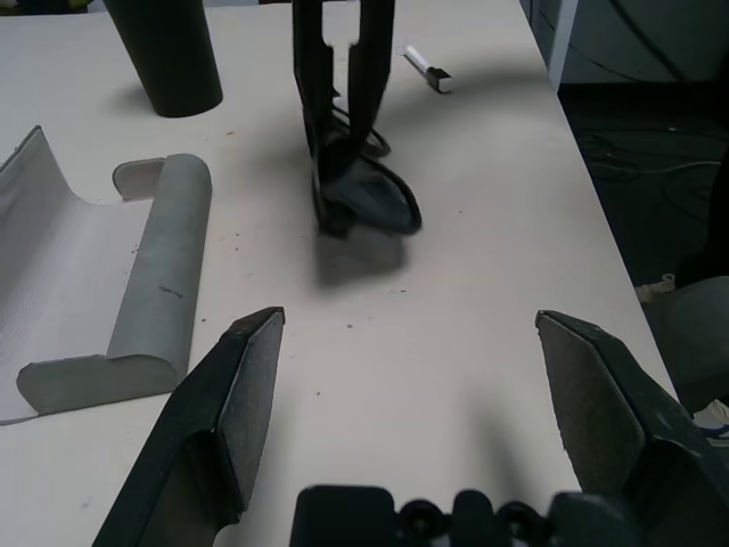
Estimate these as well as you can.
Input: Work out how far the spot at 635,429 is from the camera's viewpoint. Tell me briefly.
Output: The camera is separated from the spot at 635,429 by 74 mm.
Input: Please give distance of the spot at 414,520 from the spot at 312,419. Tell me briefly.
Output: A string stretched from the spot at 414,520 to the spot at 312,419 would measure 104 mm.
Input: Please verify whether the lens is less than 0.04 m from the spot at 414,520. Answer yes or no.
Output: No
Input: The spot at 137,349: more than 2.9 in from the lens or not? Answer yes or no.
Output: Yes
